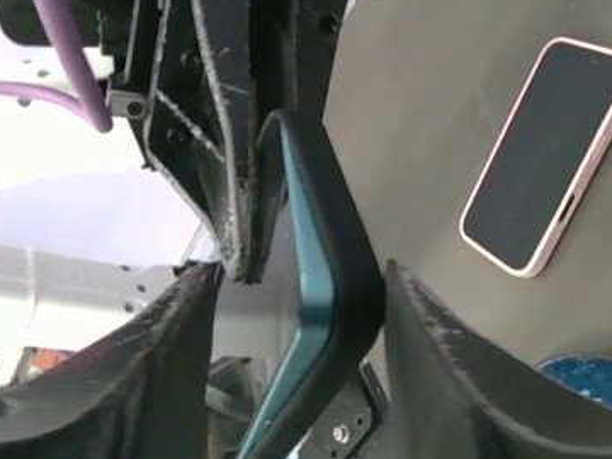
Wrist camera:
### What depth does the camera see the pink case located at 549,155 at? Tell me briefly.
Maybe 41.8 cm.

### Say the depth of the phone case located at 344,254. Tell me briefly.
Close to 14.1 cm.

### What distance is the surface at 136,417 from the camera at? Tell me briefly.
Looks like 7.6 cm.

### How far away does the surface at 233,21 sit from the point where this was shot? Answer in a sentence.
The camera is 20.0 cm from the surface at 233,21.

### Is the surface at 446,247 more than 20 cm from where the picture was taken?
yes

### Which is the more distant of the surface at 487,441 and the surface at 408,167? Tell me briefly.
Looks like the surface at 408,167.

### Guess how far the surface at 410,175 is from the lens. Answer in a sentence.
It's roughly 54.8 cm from the lens.

